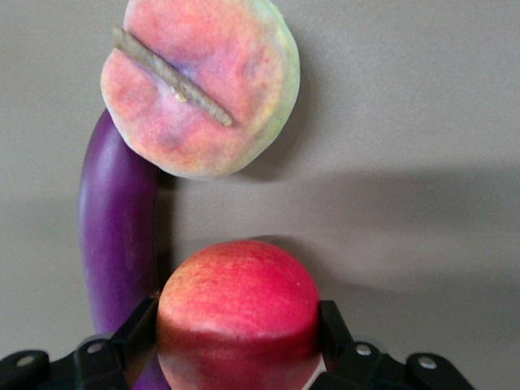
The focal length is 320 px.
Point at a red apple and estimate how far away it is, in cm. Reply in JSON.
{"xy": [237, 317], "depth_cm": 12.3}
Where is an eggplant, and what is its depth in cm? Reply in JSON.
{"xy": [119, 182], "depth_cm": 15.7}
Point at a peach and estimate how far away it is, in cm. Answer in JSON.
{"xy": [233, 46], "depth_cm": 10.2}
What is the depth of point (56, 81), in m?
0.20
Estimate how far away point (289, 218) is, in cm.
17.5
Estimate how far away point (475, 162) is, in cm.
14.8
